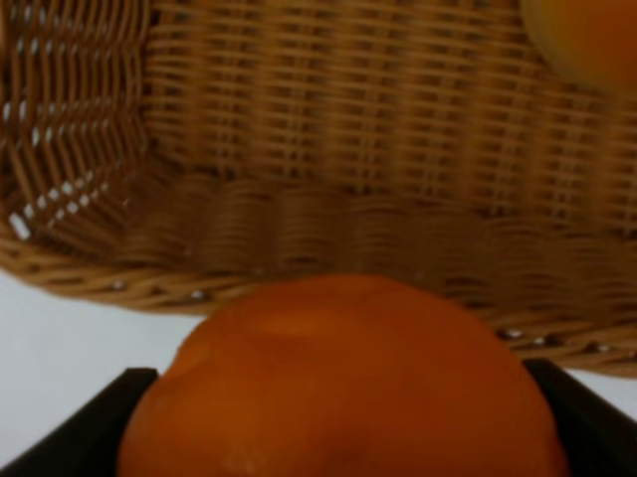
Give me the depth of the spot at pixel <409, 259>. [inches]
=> 7.2
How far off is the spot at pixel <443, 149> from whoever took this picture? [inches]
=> 8.3
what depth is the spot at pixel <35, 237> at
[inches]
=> 6.4
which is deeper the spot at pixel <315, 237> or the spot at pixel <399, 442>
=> spot at pixel <315, 237>
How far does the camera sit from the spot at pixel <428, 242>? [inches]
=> 7.6
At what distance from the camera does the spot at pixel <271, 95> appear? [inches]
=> 8.2
